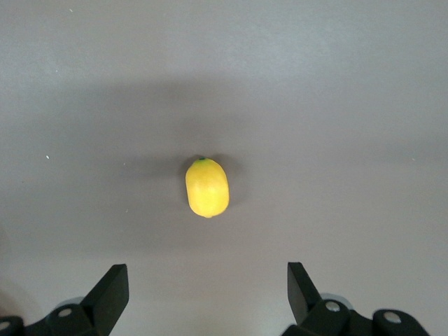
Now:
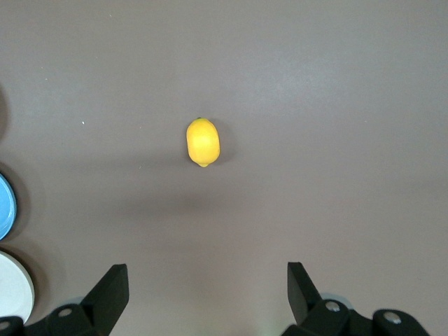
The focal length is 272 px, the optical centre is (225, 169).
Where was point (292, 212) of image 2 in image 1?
[312, 257]
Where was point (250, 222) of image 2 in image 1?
[263, 268]
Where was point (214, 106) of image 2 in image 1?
[220, 138]
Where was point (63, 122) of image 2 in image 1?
[20, 157]
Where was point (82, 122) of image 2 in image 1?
[47, 157]
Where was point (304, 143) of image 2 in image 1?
[333, 182]
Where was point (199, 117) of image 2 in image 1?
[200, 157]
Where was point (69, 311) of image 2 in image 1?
on the gripper
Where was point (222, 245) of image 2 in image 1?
[229, 291]
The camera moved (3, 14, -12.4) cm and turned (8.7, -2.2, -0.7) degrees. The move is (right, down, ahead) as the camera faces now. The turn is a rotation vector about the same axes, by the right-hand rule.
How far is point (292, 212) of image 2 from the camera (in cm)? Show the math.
Match in image 1: (312, 257)
Lens distortion: small
Corrected for the turn = (312, 257) rotated by (-8.7, 2.2, 0.7) degrees = (328, 308)
Parallax in y = 308 - 212 = 96 px
Pixels from centre = 308 - 169 = 139 px
Depth = (focal length * move down - pixels from centre * move ahead) / parallax = (272 * 14 - 139 * (-12.4)) / 96 = (3808 - (-1723.6)) / 96 = 5531.6 / 96 = 57.6 cm
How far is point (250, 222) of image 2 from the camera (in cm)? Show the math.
Match in image 1: (263, 268)
Lens distortion: small
Corrected for the turn = (263, 268) rotated by (-8.7, 2.2, 0.7) degrees = (275, 319)
Parallax in y = 319 - 222 = 97 px
Pixels from centre = 319 - 169 = 150 px
Depth = (focal length * move down - pixels from centre * move ahead) / parallax = (272 * 14 - 150 * (-12.4)) / 97 = (3808 - (-1860)) / 97 = 5668 / 97 = 58.4 cm
